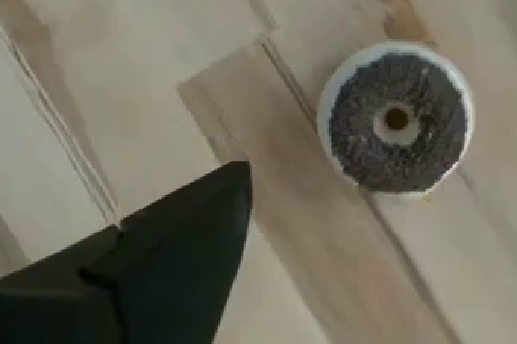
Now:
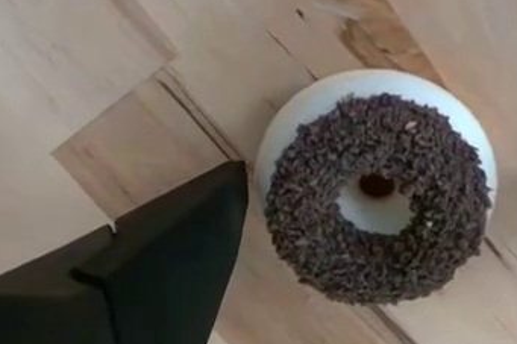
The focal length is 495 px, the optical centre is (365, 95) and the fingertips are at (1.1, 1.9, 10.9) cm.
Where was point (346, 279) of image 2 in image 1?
[374, 168]
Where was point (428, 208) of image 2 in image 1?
[430, 124]
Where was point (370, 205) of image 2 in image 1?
[390, 131]
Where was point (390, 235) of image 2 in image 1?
[403, 145]
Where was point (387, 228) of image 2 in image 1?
[401, 141]
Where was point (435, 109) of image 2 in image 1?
[438, 64]
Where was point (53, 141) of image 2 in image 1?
[179, 79]
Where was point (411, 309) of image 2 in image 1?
[408, 225]
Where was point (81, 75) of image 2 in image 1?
[210, 36]
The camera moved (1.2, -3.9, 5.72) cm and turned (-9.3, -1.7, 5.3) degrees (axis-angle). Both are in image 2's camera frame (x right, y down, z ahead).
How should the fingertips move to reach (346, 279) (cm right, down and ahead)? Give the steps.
Match in image 1: (374, 168)
Lens distortion: small
Corrected for the turn = (374, 168) rotated by (9.3, 1.7, -5.3) degrees = (391, 85)
Disparity in y = 85 - 279 = -194 px
Pixels from centre = 85 - 95 = -10 px
Depth = (focal length * move down - pixels from centre * move ahead) / disparity = (495 * (-3.9) - (-10) * 5.72) / (-194) = (-1930.5 - (-57.2)) / (-194) = -1873.3 / (-194) = 9.7 cm
Right of the camera = (x - centre x) * depth / focal length = (346 - 365) * 9.7 / 495 = -0.4 cm
Down from the camera = (y - centre y) * depth / focal length = (279 - 95) * 9.7 / 495 = 3.6 cm
From the fingertips = (right, down, depth) - fingertips = (-0.4, 3.6, 9.7) - (1.1, 1.9, 10.9) = (-1.5, 1.7, -1.2) cm
Between the fingers? maybe
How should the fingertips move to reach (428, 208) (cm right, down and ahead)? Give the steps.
Match in image 1: (430, 124)
Lens distortion: small
Corrected for the turn = (430, 124) rotated by (9.3, 1.7, -5.3) degrees = (444, 37)
Disparity in y = 37 - 208 = -171 px
Pixels from centre = 37 - 95 = -58 px
Depth = (focal length * move down - pixels from centre * move ahead) / disparity = (495 * (-3.9) - (-58) * 5.72) / (-171) = (-1930.5 - (-331.76)) / (-171) = -1598.74 / (-171) = 9.3 cm
Right of the camera = (x - centre x) * depth / focal length = (428 - 365) * 9.3 / 495 = 1.2 cm
Down from the camera = (y - centre y) * depth / focal length = (208 - 95) * 9.3 / 495 = 2.1 cm
From the fingertips = (right, down, depth) - fingertips = (1.2, 2.1, 9.3) - (1.1, 1.9, 10.9) = (0.1, 0.2, -1.6) cm
Between the fingers? yes
